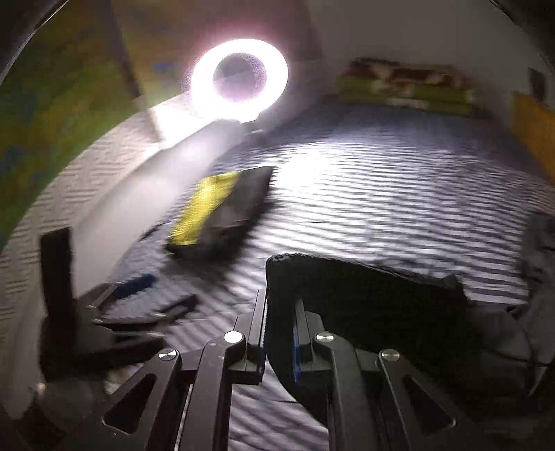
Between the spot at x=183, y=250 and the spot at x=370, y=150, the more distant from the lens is the spot at x=370, y=150.
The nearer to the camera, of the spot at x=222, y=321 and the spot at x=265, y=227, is the spot at x=222, y=321.
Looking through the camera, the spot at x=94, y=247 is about 518 millimeters away.
